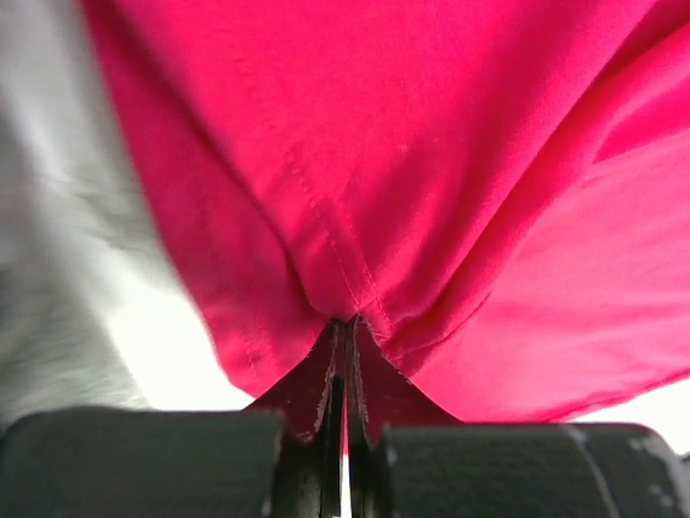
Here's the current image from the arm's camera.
Input: farther from camera: point (636,311) than point (574,98)? Write 1 for yes and 0 for no.
Output: 1
Input: Work out how far point (90,143) is from the camera's viewpoint. Use m. Leave out the unit.
Output: 0.105
Input: What's the depth to point (278,341) in m? Leave out the unit.
Output: 0.159
Input: How much further from the camera does point (427,373) appear to be than point (525,38) in m? Leave out the unit.
Output: 0.085
